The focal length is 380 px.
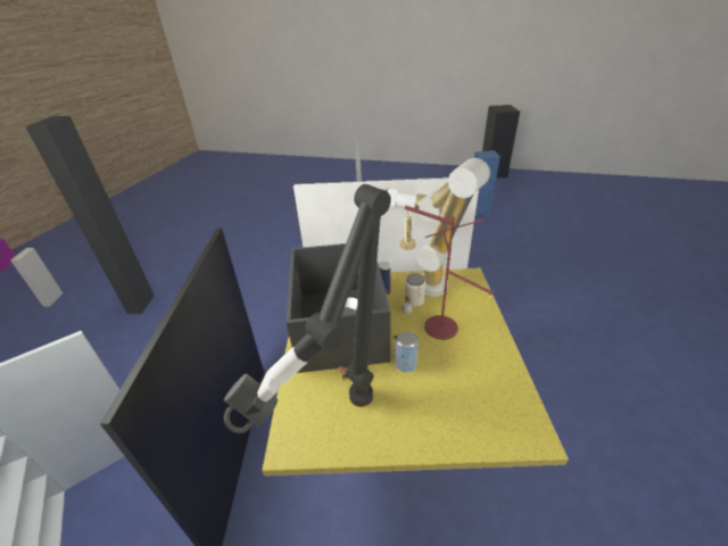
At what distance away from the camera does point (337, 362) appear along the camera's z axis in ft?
3.93

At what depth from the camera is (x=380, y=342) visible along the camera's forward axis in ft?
3.84

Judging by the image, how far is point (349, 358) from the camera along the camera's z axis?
47.08 inches

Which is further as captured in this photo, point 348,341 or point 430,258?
point 430,258

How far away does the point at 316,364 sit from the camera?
3.916 feet

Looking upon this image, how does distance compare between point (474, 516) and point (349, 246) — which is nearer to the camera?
point (349, 246)

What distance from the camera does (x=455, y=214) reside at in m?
1.26

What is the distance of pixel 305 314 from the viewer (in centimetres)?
142.7

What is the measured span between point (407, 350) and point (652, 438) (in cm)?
131.9

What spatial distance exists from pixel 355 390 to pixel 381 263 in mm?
530

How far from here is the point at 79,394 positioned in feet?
4.64

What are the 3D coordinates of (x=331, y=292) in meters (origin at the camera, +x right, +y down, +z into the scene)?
(-0.063, 0.039, 0.745)

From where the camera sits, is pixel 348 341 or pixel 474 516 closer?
pixel 348 341

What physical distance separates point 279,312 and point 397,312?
3.894 ft

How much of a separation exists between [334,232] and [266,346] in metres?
0.84

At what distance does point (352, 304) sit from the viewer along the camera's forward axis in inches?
56.99

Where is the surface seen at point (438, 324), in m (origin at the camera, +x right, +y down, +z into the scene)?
(0.262, 0.182, 1.340)
